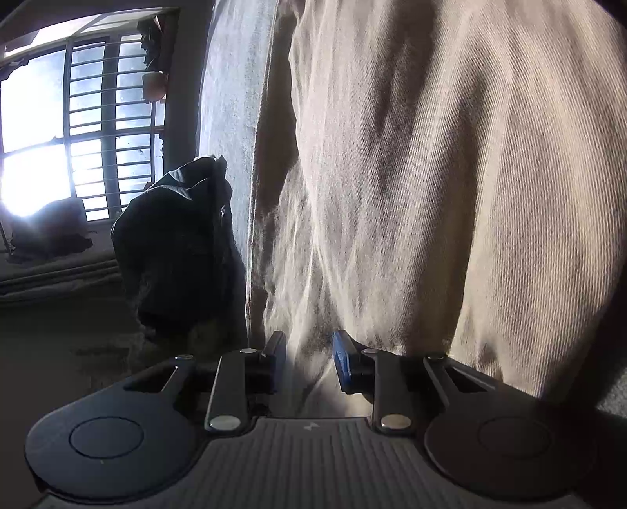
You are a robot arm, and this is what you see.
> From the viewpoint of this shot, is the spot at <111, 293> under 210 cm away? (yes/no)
yes
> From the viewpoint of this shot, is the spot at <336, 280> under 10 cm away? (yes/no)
no
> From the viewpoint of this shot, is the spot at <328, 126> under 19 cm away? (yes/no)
yes
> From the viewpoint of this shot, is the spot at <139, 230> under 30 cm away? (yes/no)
no
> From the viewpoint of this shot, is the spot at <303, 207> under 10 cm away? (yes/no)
no
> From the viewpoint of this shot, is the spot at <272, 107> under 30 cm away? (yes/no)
yes
